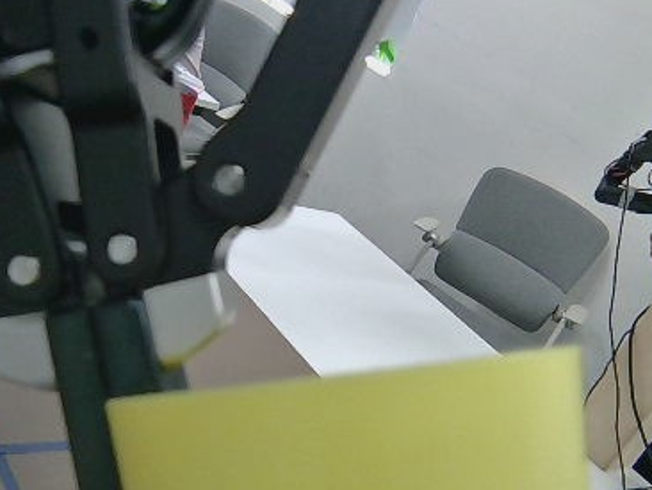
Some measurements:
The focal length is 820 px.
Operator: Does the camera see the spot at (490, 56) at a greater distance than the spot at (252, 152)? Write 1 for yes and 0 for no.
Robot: 1
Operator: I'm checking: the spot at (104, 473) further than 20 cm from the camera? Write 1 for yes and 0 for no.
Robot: 0
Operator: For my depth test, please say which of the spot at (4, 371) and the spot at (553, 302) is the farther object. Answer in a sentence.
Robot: The spot at (553, 302) is further.
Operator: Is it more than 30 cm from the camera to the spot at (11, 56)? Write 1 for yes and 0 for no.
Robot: 0
